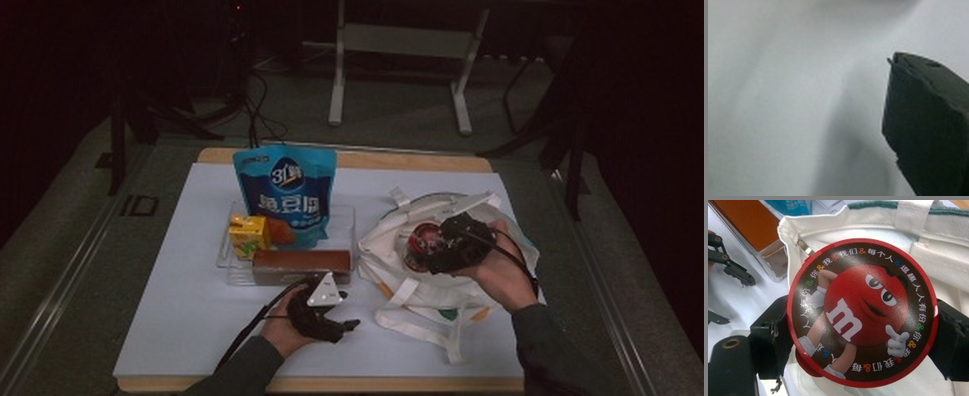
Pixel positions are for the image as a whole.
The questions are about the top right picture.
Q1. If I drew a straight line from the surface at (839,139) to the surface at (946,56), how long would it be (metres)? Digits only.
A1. 0.049

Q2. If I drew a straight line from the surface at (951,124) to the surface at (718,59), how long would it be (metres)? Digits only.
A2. 0.072

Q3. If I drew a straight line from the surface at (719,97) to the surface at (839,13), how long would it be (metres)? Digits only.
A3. 0.052

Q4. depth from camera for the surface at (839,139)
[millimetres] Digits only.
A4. 117

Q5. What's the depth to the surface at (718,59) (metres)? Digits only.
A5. 0.119

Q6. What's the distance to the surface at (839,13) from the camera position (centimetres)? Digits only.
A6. 13.9

